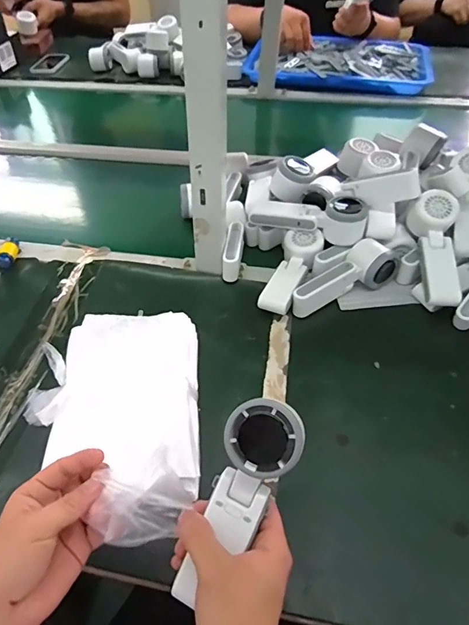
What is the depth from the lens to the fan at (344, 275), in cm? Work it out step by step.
Edge pixels: (297, 317), (389, 249)
Actual size parallel to the image plane ~ 15.9 cm
Size in the image = sqrt((389 - 297)**2 + (317 - 249)**2) = 114 px
Focal length ~ 440 px
Depth = focal length * actual size / size in the image = 440 * 15.9 / 114 = 61.4 cm
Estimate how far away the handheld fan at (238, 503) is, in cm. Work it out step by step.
Edge pixels: (263, 398), (194, 609)
Actual size parallel to the image plane ~ 17.0 cm
Size in the image = sqrt((263 - 194)**2 + (609 - 398)**2) = 222 px
Depth = focal length * actual size / size in the image = 440 * 17.0 / 222 = 33.7 cm
